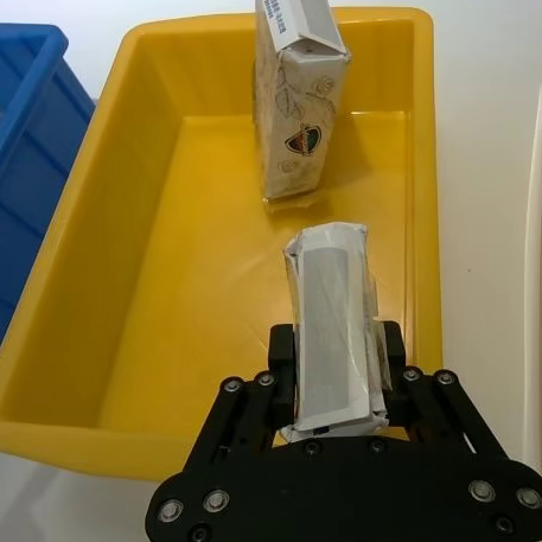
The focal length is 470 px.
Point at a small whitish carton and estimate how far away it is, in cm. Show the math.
Position in the image: (332, 284)
Opposite edges: (296, 331), (384, 331)
Span in the image = 384 - 296 = 88 px
True span ~ 3.0 cm
Distance from the camera = focal length * true span / span in the image = 470 * 3.0 / 88 = 16.0 cm
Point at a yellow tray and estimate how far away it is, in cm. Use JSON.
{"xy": [185, 308], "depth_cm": 26.7}
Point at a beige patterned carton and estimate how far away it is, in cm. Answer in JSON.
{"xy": [298, 119], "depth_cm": 22.7}
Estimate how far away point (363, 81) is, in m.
0.290
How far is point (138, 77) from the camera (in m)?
0.275
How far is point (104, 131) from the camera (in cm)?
24.7
